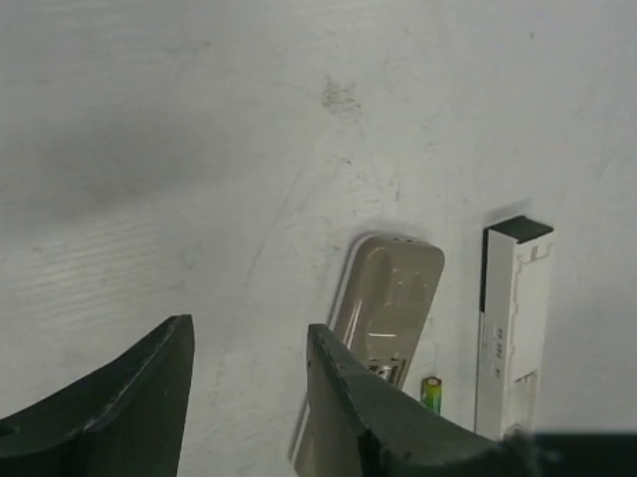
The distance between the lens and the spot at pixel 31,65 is 16.7 centimetres.
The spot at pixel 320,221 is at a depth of 24.2 centimetres.
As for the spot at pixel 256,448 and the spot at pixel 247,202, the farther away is the spot at pixel 256,448.
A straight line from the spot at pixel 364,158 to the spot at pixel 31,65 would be 13.6 centimetres long.
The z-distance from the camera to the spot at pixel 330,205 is 24.2 centimetres.
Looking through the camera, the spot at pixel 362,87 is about 23.2 centimetres away.
